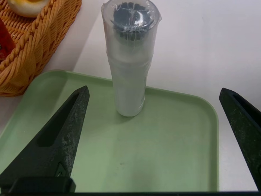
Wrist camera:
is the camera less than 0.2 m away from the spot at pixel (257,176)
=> yep
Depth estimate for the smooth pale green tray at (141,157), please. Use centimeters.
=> ~21.9 cm
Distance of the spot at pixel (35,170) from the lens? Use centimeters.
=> ~6.4 cm
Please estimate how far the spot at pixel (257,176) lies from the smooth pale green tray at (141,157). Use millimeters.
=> ~153 mm
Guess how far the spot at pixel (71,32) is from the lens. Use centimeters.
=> ~32.7 cm
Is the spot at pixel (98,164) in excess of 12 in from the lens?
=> nope
